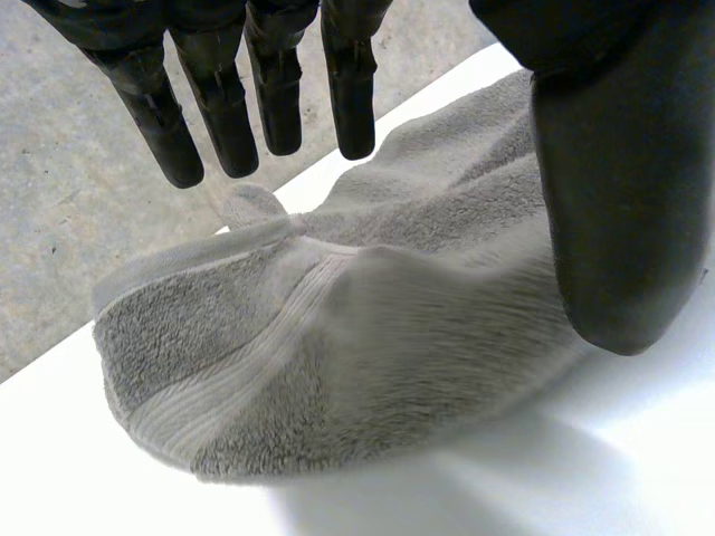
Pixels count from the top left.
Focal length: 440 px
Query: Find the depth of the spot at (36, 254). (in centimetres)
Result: 54.5 cm.
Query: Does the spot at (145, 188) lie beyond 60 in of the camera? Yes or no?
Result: No.
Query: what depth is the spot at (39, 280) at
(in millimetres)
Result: 551 mm.
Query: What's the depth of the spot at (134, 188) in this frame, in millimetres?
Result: 597 mm.
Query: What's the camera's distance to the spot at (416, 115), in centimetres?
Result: 69.9 cm.
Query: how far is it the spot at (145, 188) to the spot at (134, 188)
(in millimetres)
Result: 14 mm.
